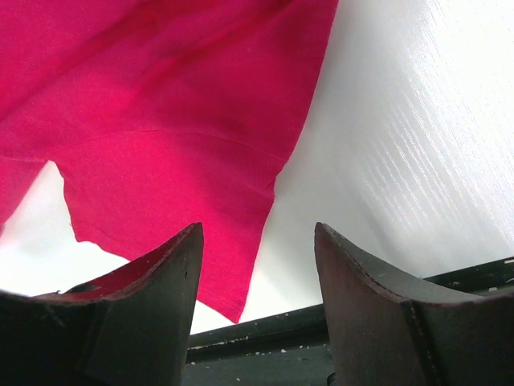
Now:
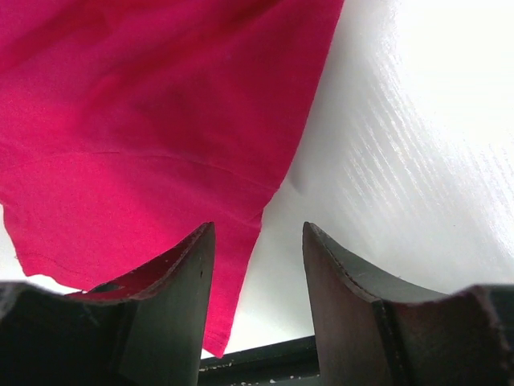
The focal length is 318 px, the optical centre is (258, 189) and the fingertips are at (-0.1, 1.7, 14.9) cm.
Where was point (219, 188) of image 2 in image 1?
[239, 160]
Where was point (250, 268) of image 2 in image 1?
[264, 236]
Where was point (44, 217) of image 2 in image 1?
[96, 189]
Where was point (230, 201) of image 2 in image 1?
[248, 172]
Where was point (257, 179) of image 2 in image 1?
[270, 152]
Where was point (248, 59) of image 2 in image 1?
[265, 51]
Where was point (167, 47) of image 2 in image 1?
[202, 43]
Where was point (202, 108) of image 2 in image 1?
[228, 92]
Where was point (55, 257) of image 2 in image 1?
[101, 226]
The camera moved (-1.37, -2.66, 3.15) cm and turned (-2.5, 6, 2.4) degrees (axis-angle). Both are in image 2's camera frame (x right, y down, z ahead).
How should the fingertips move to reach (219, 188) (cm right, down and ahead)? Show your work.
Same point in image 1: (239, 160)
Lens distortion: small
With the camera's turn undone = (239, 160) rotated by (2.5, -6, -2.4) degrees = (204, 147)
Parallax in y = 147 - 188 = -41 px
Pixels from centre = 147 - 189 = -42 px
Depth = (focal length * move down - pixels from centre * move ahead) / parallax = (318 * (-2.66) - (-42) * 3.15) / (-41) = (-845.88 - (-132.3)) / (-41) = -713.58 / (-41) = 17.4 cm
Right of the camera = (x - centre x) * depth / focal length = (219 - 258) * 17.4 / 318 = -2.1 cm
Down from the camera = (y - centre y) * depth / focal length = (188 - 189) * 17.4 / 318 = -0.1 cm
From the fingertips = (right, down, depth) - fingertips = (-2.1, -0.1, 17.4) - (-0.1, 1.7, 14.9) = (-2.0, -1.8, 2.5) cm
Between the fingers? no
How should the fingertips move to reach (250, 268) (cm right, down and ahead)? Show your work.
Same point in image 1: (264, 236)
Lens distortion: small
With the camera's turn undone = (264, 236) rotated by (2.5, -6, -2.4) degrees = (232, 222)
Parallax in y = 222 - 268 = -46 px
Pixels from centre = 222 - 189 = 33 px
Depth = (focal length * move down - pixels from centre * move ahead) / parallax = (318 * (-2.66) - 33 * 3.15) / (-46) = (-845.88 - 103.95) / (-46) = -949.83 / (-46) = 20.6 cm
Right of the camera = (x - centre x) * depth / focal length = (250 - 258) * 20.6 / 318 = -0.5 cm
Down from the camera = (y - centre y) * depth / focal length = (268 - 189) * 20.6 / 318 = 5.1 cm
From the fingertips = (right, down, depth) - fingertips = (-0.5, 5.1, 20.6) - (-0.1, 1.7, 14.9) = (-0.4, 3.4, 5.7) cm
Between the fingers? no
